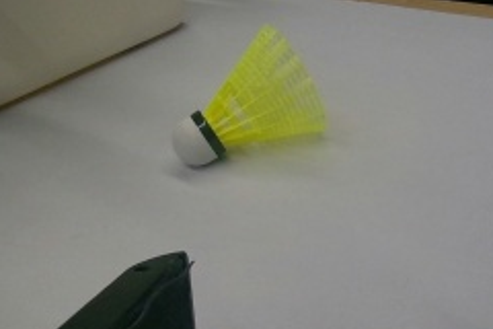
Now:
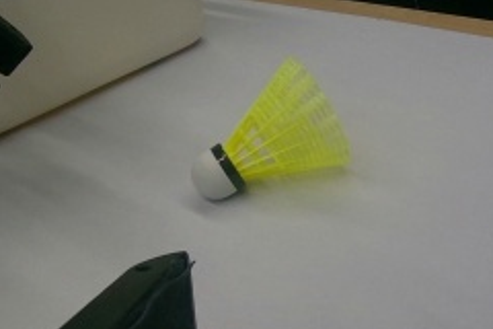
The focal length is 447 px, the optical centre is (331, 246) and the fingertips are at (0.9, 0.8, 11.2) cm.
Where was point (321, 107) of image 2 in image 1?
[296, 71]
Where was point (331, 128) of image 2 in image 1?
[307, 91]
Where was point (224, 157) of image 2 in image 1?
[204, 123]
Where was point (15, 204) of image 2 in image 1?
[2, 177]
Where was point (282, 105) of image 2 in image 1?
[258, 70]
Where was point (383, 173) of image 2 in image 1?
[360, 139]
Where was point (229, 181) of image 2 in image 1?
[209, 147]
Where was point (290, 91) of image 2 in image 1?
[266, 56]
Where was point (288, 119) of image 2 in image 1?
[264, 84]
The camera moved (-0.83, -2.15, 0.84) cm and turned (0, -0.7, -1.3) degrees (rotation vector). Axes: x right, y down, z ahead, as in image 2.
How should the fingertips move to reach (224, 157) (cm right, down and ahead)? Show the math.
Match in image 1: (204, 123)
Lens distortion: small
With the camera's turn undone = (204, 123) rotated by (0, 0.7, 1.3) degrees = (213, 121)
Shift in y = 121 - 157 = -36 px
Pixels from centre = 121 - 246 = -125 px
Depth = (focal length * move down - pixels from centre * move ahead) / shift = (447 * (-2.15) - (-125) * 0.84) / (-36) = (-961.05 - (-105)) / (-36) = -856.05 / (-36) = 23.8 cm
Right of the camera = (x - centre x) * depth / focal length = (224 - 331) * 23.8 / 447 = -5.7 cm
Down from the camera = (y - centre y) * depth / focal length = (157 - 246) * 23.8 / 447 = -4.7 cm
Offset = (right, down, depth) - fingertips = (-5.7, -4.7, 23.8) - (0.9, 0.8, 11.2) = (-6.6, -5.5, 12.6) cm
Between the fingers? no
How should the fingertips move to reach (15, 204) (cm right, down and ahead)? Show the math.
Match in image 1: (2, 177)
Lens distortion: small
With the camera's turn undone = (2, 177) rotated by (0, 0.7, 1.3) degrees = (12, 170)
Shift in y = 170 - 204 = -34 px
Pixels from centre = 170 - 246 = -76 px
Depth = (focal length * move down - pixels from centre * move ahead) / shift = (447 * (-2.15) - (-76) * 0.84) / (-34) = (-961.05 - (-63.84)) / (-34) = -897.21 / (-34) = 26.4 cm
Right of the camera = (x - centre x) * depth / focal length = (15 - 331) * 26.4 / 447 = -18.7 cm
Down from the camera = (y - centre y) * depth / focal length = (204 - 246) * 26.4 / 447 = -2.5 cm
Offset = (right, down, depth) - fingertips = (-18.7, -2.5, 26.4) - (0.9, 0.8, 11.2) = (-19.6, -3.3, 15.2) cm
Between the fingers? no
